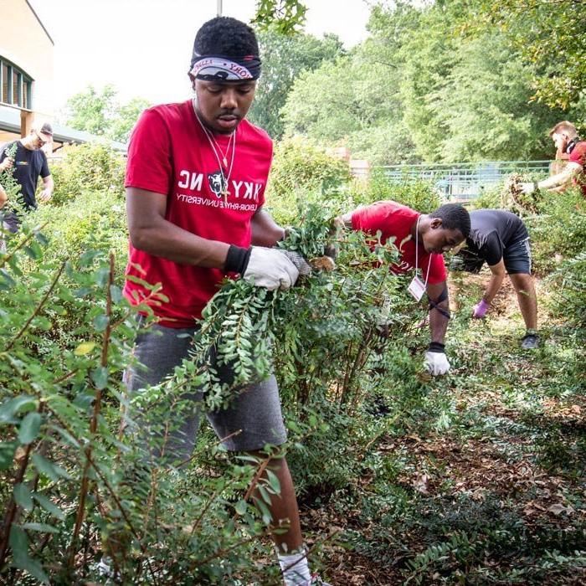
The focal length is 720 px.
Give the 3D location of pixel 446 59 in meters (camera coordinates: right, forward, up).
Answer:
(9.09, 42.47, 13.85)

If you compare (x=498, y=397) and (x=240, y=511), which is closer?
(x=240, y=511)

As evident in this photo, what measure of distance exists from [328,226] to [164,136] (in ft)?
2.12

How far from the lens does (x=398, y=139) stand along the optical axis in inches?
2109

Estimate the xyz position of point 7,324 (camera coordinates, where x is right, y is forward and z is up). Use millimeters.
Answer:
(-577, 1453, -64)

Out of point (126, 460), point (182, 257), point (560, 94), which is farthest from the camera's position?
point (560, 94)

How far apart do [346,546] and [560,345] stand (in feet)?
12.6

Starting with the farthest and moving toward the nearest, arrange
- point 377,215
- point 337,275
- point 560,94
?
point 560,94 > point 377,215 > point 337,275

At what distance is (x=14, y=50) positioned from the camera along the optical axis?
3145cm

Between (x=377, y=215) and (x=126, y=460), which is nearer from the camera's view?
(x=126, y=460)

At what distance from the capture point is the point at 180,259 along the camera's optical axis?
238cm

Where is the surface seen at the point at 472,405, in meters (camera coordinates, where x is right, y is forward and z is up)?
(1.35, 5.39, -0.85)

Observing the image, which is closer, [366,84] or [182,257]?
[182,257]

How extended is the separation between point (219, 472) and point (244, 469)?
5.80 feet

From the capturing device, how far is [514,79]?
113 ft

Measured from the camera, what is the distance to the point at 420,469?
13.9ft

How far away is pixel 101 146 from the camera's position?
50.3ft

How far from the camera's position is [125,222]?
287 inches

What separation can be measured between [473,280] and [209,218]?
835 cm

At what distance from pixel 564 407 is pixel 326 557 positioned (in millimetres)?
2749

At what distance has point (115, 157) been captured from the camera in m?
15.3

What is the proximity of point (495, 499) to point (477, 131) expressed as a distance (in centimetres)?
3598

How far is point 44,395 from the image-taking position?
3.54 feet
